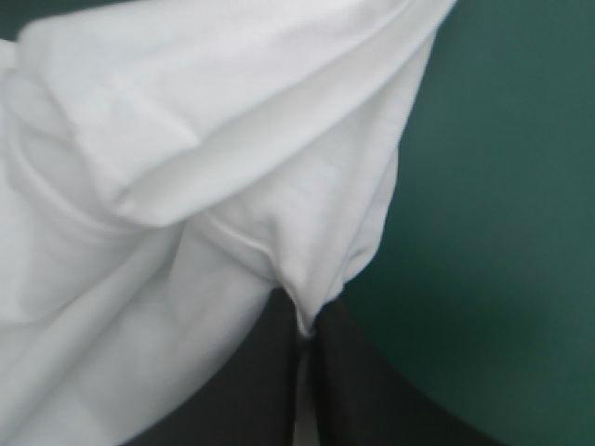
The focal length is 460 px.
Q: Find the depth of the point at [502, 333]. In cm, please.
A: 13.2
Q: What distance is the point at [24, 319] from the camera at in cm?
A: 13.3
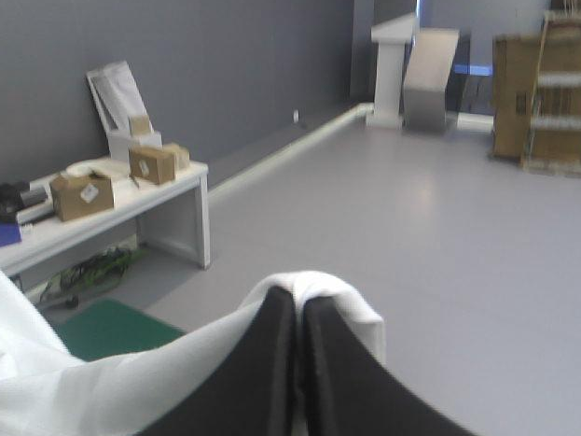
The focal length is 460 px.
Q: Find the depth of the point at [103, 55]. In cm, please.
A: 257.3
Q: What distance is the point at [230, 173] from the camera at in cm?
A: 375.1
